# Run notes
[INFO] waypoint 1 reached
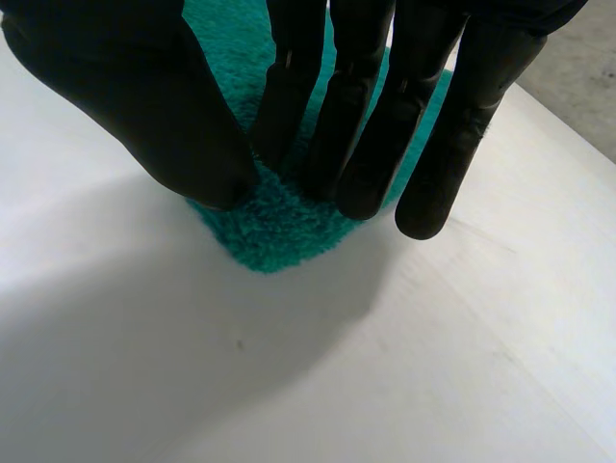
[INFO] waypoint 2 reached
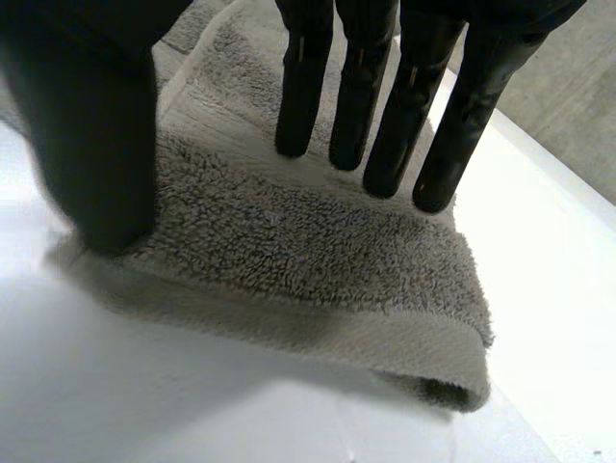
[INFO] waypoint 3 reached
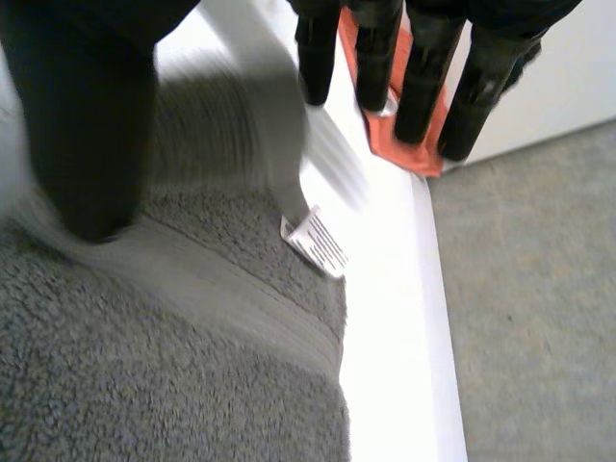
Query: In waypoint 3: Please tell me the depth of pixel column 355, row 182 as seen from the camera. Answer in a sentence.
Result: Measured from the camera, pixel column 355, row 182 is 16.5 inches away.
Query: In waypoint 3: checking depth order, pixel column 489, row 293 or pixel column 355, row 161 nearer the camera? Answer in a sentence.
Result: Comparing pixel column 489, row 293 with pixel column 355, row 161, the nearer to the camera is pixel column 355, row 161.
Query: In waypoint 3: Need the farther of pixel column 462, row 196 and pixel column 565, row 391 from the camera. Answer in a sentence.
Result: Comparing how far pixel column 462, row 196 and pixel column 565, row 391 are from the camera, the farther is pixel column 462, row 196.
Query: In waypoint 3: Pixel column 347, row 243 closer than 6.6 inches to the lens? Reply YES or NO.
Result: NO
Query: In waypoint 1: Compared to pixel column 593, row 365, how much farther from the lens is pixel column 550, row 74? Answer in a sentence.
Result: From the camera, pixel column 550, row 74 is more distant than pixel column 593, row 365 by 15.0 inches.
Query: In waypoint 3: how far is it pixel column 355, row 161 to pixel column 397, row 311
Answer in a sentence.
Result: The direct distance between pixel column 355, row 161 and pixel column 397, row 311 works out to 7.1 inches.
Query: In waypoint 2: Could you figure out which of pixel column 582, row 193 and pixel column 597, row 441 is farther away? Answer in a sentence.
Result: Between pixel column 582, row 193 and pixel column 597, row 441, the greater distance from the camera belongs to pixel column 582, row 193.
